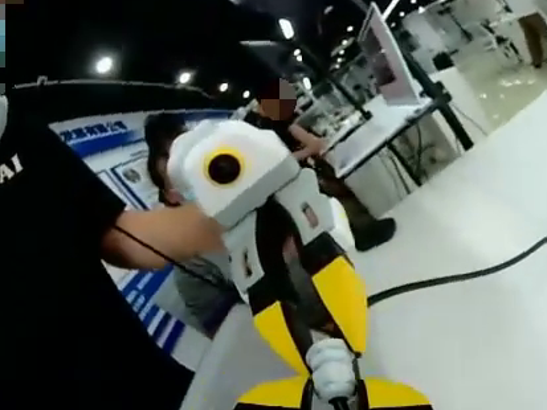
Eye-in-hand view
Input: Is it the spot at pixel <329, 381> or the spot at pixel <203, 404> that's closer to the camera?
[A] the spot at pixel <203, 404>
[B] the spot at pixel <329, 381>
Output: B
Input: Distance from the spot at pixel <356, 81> to the spot at pixel <510, 54>?
[A] 80.2 cm
[B] 150.3 cm
[C] 281.7 cm
[D] 528.1 cm
Output: C
Input: Compute the depth of the spot at pixel <356, 81> in camera coordinates.
[A] 1947.0 cm
[B] 233.0 cm
[C] 959.4 cm
[D] 472.8 cm
Output: D
Input: Does the camera see the spot at pixel <196, 390> at a greater distance than the spot at pixel <510, 54>?
[A] No
[B] Yes
Output: A
Input: What's nearer the camera in this picture, the spot at pixel <368, 191> or the spot at pixel <273, 335>?
[A] the spot at pixel <368, 191>
[B] the spot at pixel <273, 335>
Output: B
Input: Between the spot at pixel <196, 390> and the spot at pixel <329, 381>, what's the distance?
[A] 22.4 cm
[B] 14.1 cm
Output: A
Input: distance from the spot at pixel <273, 335> to the spot at pixel <368, 191>?
[A] 316.5 cm
[B] 151.5 cm
Output: B
